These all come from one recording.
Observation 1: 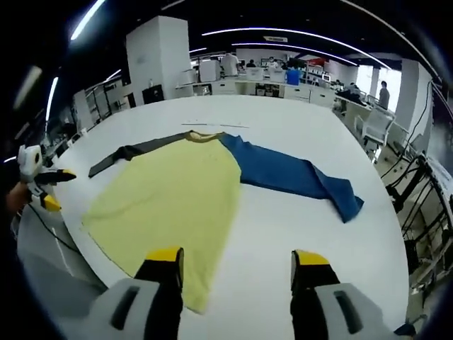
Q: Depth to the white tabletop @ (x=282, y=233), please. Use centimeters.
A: 21.0 centimeters
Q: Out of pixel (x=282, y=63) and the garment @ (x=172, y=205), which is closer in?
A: the garment @ (x=172, y=205)
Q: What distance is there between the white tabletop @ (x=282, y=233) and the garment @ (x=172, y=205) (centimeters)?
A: 19.5 centimeters
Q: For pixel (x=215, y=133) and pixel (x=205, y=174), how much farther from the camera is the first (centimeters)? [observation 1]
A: 15.2 centimeters
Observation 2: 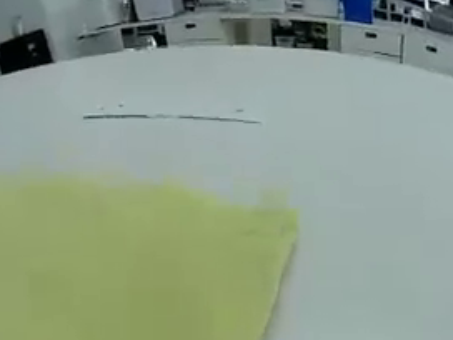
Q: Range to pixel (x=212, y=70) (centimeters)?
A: 72.2 centimeters
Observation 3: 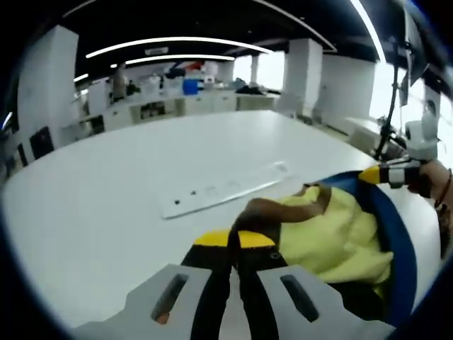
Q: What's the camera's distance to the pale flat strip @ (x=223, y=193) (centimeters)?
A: 24.9 centimeters
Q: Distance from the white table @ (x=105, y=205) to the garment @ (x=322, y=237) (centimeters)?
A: 31.8 centimeters
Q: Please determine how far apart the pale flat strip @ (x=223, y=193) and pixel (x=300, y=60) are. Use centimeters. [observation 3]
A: 445.6 centimeters
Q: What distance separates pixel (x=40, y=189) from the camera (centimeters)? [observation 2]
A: 32.9 centimeters
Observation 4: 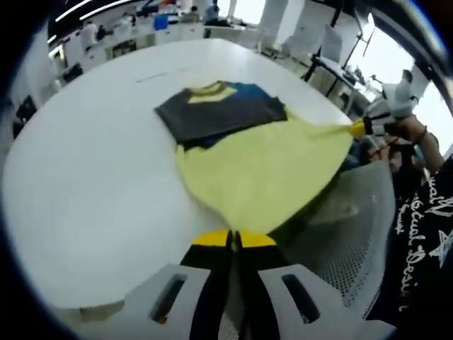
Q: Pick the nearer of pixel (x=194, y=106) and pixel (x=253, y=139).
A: pixel (x=253, y=139)
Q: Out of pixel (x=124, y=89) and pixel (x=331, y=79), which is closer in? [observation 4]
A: pixel (x=124, y=89)
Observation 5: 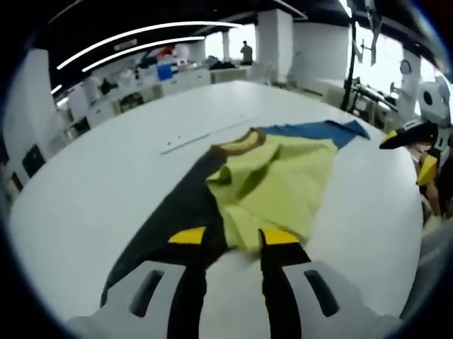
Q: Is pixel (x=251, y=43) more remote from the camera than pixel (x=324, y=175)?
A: yes
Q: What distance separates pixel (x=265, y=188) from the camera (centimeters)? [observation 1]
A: 28.5 centimeters
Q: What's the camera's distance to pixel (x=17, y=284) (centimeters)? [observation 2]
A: 21.6 centimeters
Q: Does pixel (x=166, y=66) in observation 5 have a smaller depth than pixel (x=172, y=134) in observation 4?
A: no
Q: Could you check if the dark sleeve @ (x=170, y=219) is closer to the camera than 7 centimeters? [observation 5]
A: no
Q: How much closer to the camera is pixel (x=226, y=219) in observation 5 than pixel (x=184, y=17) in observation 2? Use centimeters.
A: 209.8 centimeters
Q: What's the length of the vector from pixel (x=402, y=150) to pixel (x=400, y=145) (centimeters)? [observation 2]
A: 1.4 centimeters
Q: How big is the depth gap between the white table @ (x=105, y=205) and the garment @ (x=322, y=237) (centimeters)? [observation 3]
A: 8.1 centimeters
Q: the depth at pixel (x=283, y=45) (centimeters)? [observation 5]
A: 290.2 centimeters
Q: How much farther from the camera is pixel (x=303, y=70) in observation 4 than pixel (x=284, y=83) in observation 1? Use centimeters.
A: 125.5 centimeters
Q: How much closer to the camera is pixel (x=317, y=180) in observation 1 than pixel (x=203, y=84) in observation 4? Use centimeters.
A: 13.2 centimeters
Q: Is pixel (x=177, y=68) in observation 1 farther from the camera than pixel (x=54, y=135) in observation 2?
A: yes
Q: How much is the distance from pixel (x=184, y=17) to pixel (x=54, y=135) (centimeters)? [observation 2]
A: 205.5 centimeters
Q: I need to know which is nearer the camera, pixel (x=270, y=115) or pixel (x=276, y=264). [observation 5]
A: pixel (x=276, y=264)
